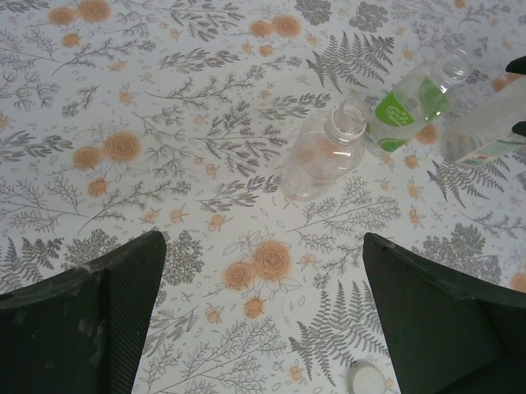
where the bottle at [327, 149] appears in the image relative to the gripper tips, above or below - above
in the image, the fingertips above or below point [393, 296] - above
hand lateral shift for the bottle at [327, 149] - 6 cm right
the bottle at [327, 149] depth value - 28 cm
